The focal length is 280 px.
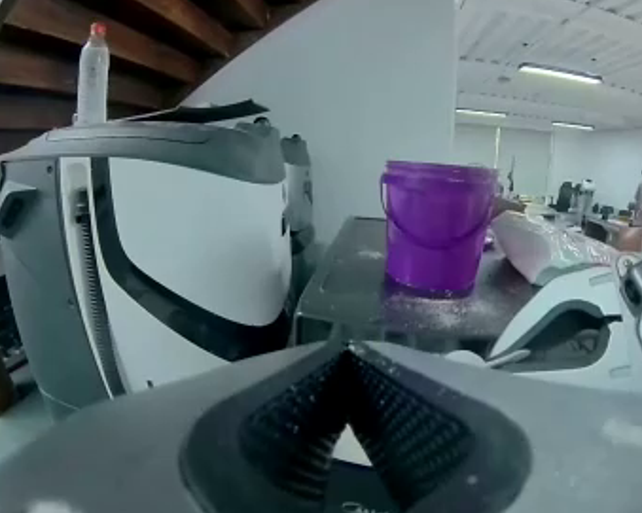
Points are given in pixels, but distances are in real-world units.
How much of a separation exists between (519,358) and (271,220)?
1.578 feet

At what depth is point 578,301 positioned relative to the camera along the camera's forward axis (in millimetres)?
158

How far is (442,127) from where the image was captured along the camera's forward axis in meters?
1.44

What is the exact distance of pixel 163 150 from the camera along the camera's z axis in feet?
1.37

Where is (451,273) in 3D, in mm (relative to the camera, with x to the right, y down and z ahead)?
(167, 26, 351)

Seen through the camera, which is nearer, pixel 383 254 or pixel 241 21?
pixel 383 254

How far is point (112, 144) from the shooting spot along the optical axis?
40.1cm

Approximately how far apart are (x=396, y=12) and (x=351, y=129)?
749mm

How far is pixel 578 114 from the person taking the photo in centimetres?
308.4

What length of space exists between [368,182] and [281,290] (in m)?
1.14

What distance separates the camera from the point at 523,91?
3067 mm

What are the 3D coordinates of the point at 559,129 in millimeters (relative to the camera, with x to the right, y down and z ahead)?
(3867, -1902, 3432)

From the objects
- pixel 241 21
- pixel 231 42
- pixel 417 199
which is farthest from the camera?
pixel 231 42

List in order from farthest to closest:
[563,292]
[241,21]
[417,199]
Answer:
[241,21], [417,199], [563,292]

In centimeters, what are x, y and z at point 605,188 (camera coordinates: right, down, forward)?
(461.3, -89.7, 332.8)

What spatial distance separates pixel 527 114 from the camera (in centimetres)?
340.2

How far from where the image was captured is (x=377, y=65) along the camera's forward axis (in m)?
1.34

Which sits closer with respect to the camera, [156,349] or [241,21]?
[156,349]

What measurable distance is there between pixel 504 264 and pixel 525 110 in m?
4.56

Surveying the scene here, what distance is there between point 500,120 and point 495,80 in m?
0.81

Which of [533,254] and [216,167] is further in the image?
[216,167]

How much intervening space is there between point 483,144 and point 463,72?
4.252ft

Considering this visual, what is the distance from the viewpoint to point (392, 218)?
377 mm
